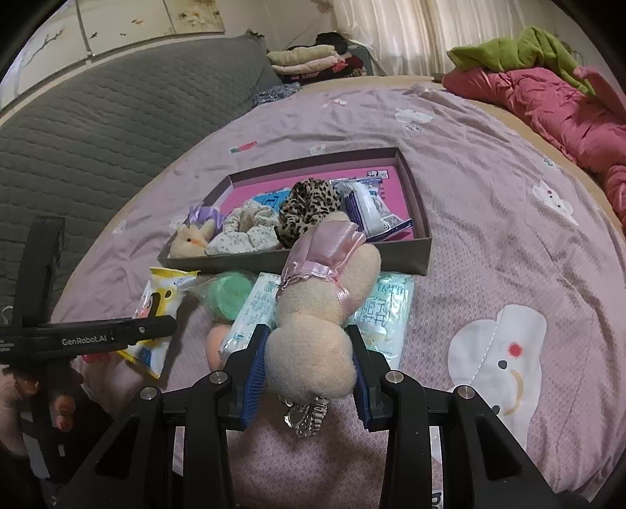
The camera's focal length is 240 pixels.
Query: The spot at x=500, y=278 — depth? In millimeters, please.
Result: 166 mm.
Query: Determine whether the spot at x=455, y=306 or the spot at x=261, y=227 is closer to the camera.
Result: The spot at x=455, y=306.
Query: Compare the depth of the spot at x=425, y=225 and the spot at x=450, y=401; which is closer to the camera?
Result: The spot at x=450, y=401.
